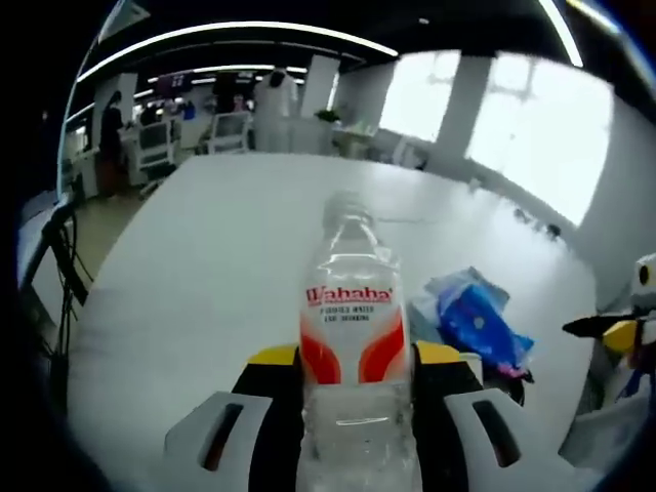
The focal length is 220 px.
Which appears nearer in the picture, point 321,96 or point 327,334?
point 327,334

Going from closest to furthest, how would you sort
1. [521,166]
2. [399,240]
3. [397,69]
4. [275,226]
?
[275,226] → [399,240] → [521,166] → [397,69]

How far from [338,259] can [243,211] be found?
362 millimetres

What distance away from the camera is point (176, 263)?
0.243 meters

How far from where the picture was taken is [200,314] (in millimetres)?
198

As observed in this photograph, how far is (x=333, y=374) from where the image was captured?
0.076 metres

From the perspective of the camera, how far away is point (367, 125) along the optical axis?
10.714ft

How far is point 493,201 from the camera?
116.3 cm

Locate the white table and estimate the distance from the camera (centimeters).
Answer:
(205, 267), 25.5 centimeters

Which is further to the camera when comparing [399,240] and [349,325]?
[399,240]

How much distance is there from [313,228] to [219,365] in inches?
11.22

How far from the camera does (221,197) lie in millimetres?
426

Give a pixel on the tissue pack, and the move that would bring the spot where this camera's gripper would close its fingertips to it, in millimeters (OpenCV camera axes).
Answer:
(476, 324), offset (161, 39, 102)

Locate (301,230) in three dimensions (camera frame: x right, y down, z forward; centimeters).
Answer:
(-8.3, -4.0, 38.1)

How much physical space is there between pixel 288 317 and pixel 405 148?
3.072 m

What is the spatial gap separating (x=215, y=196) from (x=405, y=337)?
504 millimetres

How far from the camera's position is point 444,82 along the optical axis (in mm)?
2378

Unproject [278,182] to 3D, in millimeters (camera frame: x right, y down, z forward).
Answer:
(-189, -188, 547)

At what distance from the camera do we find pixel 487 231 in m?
0.630

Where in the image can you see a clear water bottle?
(353, 338)
